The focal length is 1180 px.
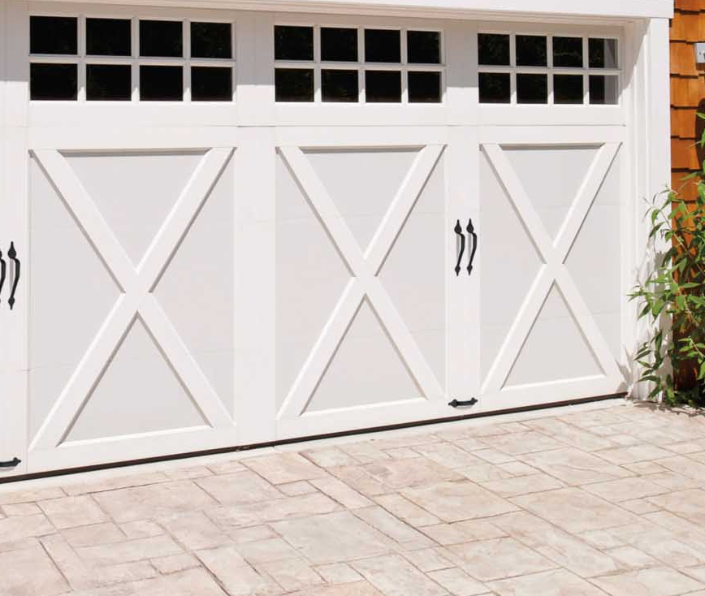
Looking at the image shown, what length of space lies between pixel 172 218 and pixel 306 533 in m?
1.59

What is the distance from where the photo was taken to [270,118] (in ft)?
18.4

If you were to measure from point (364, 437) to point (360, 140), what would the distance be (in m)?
1.48

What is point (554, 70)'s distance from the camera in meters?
6.57

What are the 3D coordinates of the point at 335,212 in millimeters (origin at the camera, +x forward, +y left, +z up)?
(5831, 87, 425)

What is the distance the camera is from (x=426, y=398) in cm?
623

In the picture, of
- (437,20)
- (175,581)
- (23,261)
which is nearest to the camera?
(175,581)

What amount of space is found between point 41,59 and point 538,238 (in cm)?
288

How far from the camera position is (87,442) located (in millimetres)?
5255

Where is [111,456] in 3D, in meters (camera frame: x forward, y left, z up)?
(5.31, 1.08, -0.71)

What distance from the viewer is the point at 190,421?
5.53 metres

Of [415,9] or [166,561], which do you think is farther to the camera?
[415,9]

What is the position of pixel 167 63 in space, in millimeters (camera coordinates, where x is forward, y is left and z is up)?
(5361, 856, 1085)

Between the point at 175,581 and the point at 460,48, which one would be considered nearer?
the point at 175,581

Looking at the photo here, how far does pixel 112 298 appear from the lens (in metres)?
5.24

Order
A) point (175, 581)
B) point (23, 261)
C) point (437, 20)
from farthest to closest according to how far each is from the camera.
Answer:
1. point (437, 20)
2. point (23, 261)
3. point (175, 581)

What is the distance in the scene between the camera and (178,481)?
5237 mm

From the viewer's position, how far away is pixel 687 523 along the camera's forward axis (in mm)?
4903

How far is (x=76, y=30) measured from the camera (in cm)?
511

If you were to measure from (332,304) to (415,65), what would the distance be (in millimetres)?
1318

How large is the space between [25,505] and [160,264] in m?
1.21

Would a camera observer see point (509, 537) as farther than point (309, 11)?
No

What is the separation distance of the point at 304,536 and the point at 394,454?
3.99 ft
